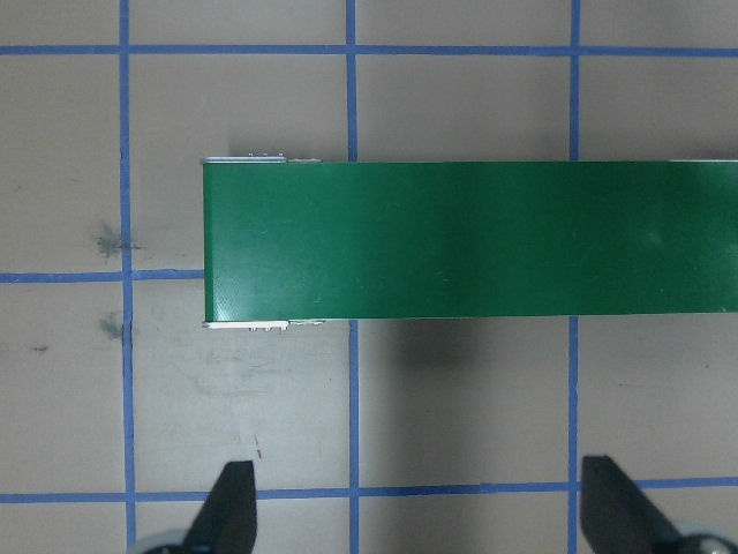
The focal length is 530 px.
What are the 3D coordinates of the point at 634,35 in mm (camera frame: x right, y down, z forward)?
(289, -266, 592)

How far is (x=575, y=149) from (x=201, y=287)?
1.439 ft

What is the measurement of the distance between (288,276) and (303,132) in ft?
0.564

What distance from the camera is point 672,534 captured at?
0.111 metres

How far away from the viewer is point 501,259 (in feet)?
1.696

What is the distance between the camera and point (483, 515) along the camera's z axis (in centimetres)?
59.1

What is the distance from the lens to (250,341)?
0.580m

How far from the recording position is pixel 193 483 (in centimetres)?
57.9

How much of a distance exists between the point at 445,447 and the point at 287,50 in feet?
1.532

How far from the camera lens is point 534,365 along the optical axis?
591 millimetres

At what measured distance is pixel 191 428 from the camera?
0.579m

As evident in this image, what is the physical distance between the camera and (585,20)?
1.936 feet

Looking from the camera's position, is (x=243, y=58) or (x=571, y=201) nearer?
(x=571, y=201)

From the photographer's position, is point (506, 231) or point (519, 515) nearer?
point (506, 231)

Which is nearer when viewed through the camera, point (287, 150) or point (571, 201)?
point (571, 201)

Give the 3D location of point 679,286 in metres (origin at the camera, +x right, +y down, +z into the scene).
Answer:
(0.300, 0.013, 0.525)

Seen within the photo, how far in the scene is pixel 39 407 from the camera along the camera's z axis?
0.572m

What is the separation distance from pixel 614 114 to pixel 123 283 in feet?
1.864

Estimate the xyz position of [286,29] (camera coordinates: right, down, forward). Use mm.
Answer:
(-97, -265, 578)

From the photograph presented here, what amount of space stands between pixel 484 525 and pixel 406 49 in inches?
20.97

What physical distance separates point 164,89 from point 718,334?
2.199ft
